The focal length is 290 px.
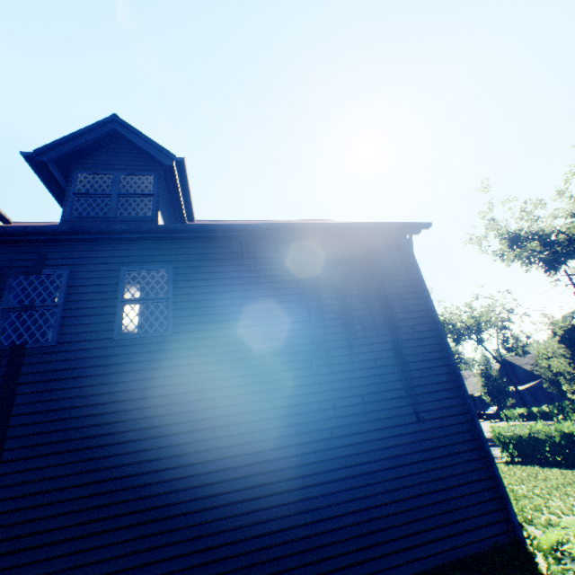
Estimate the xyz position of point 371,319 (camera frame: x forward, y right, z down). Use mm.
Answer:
(6672, 1949, 740)

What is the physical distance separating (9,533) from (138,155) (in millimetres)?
8042

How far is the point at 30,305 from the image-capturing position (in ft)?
18.0

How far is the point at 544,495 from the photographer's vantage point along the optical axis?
830 cm

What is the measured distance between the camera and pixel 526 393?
3747cm

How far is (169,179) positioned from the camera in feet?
26.5

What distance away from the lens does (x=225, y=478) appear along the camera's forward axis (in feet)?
15.9

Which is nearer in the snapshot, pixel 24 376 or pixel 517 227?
pixel 24 376

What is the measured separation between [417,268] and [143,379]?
22.1 ft

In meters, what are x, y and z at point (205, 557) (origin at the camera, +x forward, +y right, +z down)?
(4.38, -1.25, 4.11)

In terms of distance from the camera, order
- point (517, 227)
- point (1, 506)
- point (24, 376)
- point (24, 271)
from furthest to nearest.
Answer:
point (517, 227)
point (24, 271)
point (24, 376)
point (1, 506)

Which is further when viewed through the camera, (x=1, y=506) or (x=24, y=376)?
(x=24, y=376)

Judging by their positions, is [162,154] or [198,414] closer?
[198,414]

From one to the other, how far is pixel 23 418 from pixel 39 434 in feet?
1.30

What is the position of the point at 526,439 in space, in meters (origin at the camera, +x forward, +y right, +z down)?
(15.50, 12.86, 8.21)

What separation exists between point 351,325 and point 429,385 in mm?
2076

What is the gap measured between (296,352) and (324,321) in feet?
3.26

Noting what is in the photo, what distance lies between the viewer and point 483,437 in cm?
579

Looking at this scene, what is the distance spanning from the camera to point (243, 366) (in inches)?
225

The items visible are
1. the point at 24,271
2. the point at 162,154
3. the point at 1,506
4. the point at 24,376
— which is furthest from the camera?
the point at 162,154

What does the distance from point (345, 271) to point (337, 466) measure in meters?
4.15

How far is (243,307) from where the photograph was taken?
6250 mm

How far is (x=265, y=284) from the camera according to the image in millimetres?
6590
